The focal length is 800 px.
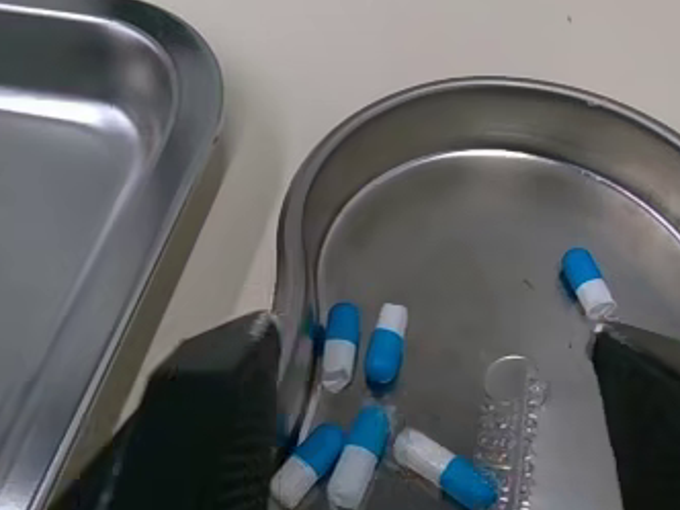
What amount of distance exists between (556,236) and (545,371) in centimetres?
3.9

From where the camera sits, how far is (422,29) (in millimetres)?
251

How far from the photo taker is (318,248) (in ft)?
0.594

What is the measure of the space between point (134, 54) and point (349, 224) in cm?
8.1

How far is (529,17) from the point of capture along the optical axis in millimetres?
257

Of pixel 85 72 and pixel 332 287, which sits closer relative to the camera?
pixel 332 287

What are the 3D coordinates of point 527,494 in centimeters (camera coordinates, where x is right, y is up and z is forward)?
(3.7, -4.8, 15.5)

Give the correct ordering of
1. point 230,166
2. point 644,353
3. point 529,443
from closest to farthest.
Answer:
point 644,353 < point 529,443 < point 230,166

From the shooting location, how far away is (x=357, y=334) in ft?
0.563

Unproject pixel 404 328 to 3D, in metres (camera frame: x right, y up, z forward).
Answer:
(0.014, -0.016, 0.175)

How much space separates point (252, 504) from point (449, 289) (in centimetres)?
11.0

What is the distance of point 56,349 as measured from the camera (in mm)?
161

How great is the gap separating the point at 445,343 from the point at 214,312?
0.053 metres

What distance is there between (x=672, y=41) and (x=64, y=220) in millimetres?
189

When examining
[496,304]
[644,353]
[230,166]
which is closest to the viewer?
[644,353]

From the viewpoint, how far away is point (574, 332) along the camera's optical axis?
0.590ft

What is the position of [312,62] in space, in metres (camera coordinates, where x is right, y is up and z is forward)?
(-0.008, 0.057, 0.240)

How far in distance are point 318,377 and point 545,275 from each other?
62mm

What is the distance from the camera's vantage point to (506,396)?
0.555ft

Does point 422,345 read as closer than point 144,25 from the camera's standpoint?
Yes

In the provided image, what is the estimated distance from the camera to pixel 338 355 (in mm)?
166

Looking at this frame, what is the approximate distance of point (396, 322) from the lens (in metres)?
0.173
